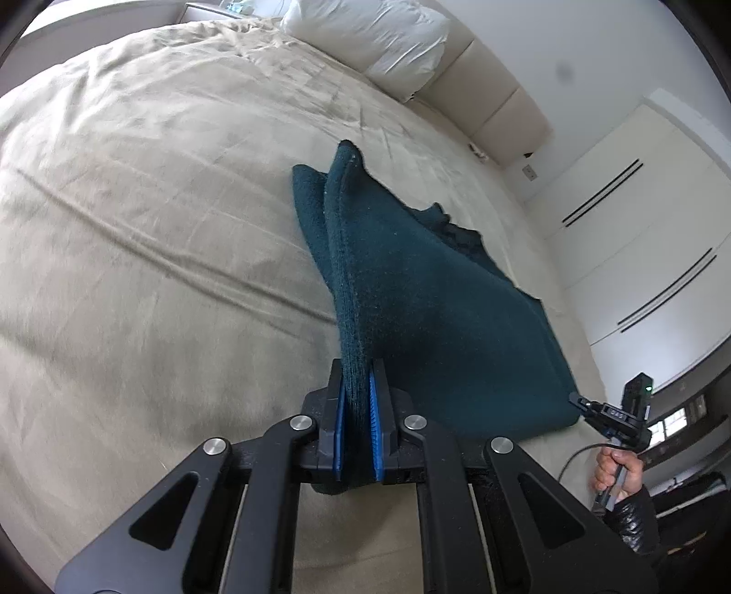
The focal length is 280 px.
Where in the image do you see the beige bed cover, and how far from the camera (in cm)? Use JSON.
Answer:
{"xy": [138, 218], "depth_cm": 11.2}

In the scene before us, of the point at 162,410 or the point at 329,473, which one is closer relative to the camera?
the point at 329,473

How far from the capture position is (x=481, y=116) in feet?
4.821

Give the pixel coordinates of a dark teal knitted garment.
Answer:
(425, 293)

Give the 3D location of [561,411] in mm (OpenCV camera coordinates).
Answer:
(286, 165, 292)

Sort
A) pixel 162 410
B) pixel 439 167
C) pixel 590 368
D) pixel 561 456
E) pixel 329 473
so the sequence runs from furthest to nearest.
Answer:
pixel 590 368 → pixel 439 167 → pixel 561 456 → pixel 162 410 → pixel 329 473

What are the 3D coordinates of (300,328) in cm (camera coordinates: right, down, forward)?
(-3.1, 1.9, 15.0)

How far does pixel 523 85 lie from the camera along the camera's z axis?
1.330 m

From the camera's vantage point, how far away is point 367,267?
6.78 inches

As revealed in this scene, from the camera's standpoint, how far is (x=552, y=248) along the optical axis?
1.895m

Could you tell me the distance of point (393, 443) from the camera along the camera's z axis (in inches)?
2.81

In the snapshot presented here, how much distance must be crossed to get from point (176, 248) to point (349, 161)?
5.72 inches

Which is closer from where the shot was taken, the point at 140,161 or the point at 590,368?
the point at 140,161

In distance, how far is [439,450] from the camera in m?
0.064

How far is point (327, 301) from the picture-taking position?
0.564 ft

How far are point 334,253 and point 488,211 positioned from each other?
24.78 inches

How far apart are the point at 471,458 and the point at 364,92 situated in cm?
79.3

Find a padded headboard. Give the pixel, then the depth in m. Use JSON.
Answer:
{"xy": [502, 101], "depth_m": 1.364}

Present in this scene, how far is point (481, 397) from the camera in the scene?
8.00 inches

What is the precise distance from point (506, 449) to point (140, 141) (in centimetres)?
24.9
